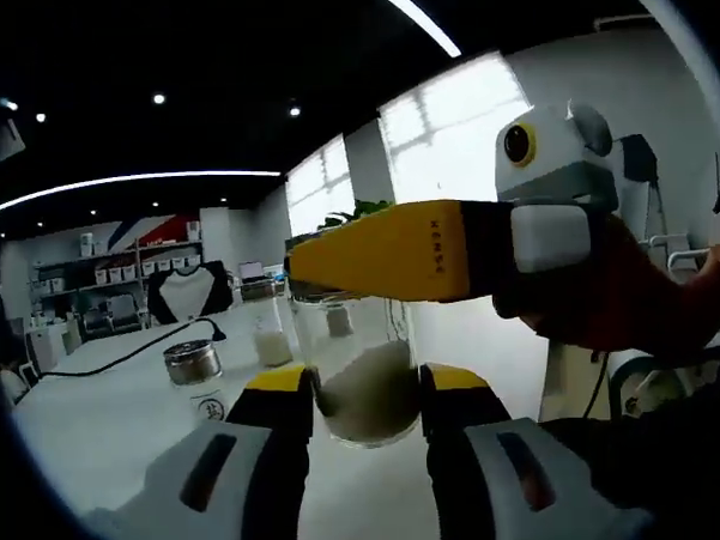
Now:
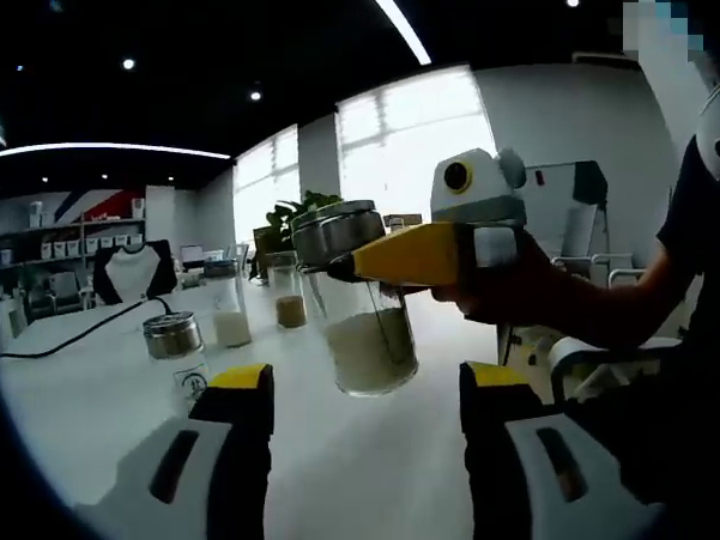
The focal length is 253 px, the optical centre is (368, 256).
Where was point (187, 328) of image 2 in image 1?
[204, 356]
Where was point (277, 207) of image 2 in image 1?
[327, 219]
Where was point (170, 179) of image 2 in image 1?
[223, 200]
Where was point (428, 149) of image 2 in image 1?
[475, 141]
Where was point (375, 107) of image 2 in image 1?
[416, 107]
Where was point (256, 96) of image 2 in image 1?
[296, 111]
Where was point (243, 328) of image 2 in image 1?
[284, 347]
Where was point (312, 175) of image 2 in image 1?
[364, 183]
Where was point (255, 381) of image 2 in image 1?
on the gripper
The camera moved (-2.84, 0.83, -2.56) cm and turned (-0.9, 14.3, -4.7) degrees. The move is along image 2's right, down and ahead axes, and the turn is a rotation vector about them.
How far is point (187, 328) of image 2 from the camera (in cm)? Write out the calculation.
Match in image 1: (204, 356)
Lens distortion: too large to triangulate
Depth ~ 12.7 cm
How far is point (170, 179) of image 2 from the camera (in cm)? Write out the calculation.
Match in image 1: (223, 200)
Lens distortion: too large to triangulate
Depth ~ 374.8 cm
